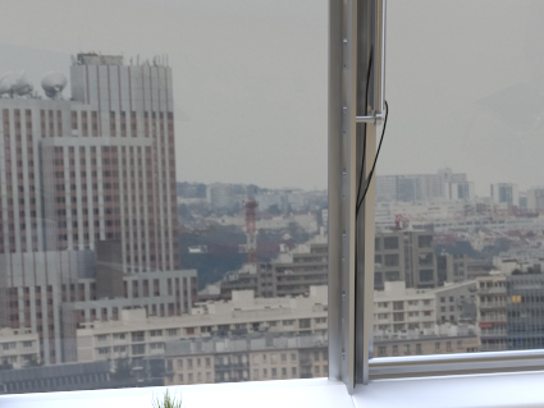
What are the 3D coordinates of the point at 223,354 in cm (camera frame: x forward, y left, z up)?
(550, 23, -73)

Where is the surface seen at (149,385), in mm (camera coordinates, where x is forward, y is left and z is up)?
(5504, 592, -879)

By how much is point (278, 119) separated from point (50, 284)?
1.30 m

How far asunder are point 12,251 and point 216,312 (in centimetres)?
98

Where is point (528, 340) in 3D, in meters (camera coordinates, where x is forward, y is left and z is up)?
(5.61, -1.29, -0.69)

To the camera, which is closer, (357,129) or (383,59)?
(383,59)

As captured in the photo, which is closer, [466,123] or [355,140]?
[355,140]

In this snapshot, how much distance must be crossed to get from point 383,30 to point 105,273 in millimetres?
1704

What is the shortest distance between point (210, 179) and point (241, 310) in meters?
0.66

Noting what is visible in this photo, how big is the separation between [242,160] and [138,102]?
1.73 ft

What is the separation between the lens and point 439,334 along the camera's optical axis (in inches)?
219

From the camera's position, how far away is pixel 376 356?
5566 millimetres

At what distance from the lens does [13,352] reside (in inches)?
213

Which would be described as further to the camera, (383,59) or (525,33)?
(525,33)

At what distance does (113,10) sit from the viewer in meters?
5.06

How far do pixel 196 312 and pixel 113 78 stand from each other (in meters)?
1.16

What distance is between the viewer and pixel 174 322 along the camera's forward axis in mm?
5435

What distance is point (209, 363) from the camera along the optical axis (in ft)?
18.1

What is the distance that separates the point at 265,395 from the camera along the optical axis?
207 inches

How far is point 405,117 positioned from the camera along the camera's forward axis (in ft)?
17.3

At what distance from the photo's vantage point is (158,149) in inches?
205
